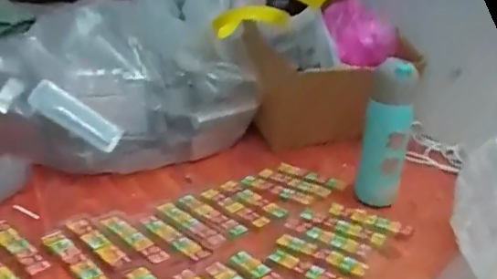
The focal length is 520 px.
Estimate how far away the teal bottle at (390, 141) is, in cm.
75.3
